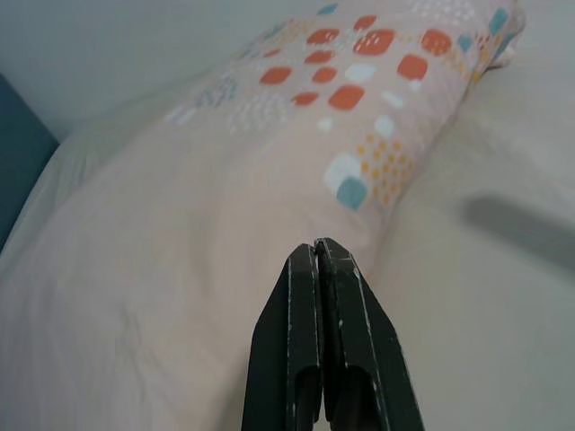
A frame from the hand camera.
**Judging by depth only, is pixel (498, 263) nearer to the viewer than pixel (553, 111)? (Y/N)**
Y

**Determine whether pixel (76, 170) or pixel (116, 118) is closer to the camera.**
Pixel (76, 170)

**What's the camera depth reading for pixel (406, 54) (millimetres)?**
327 millimeters

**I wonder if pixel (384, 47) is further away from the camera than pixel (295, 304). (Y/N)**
Y

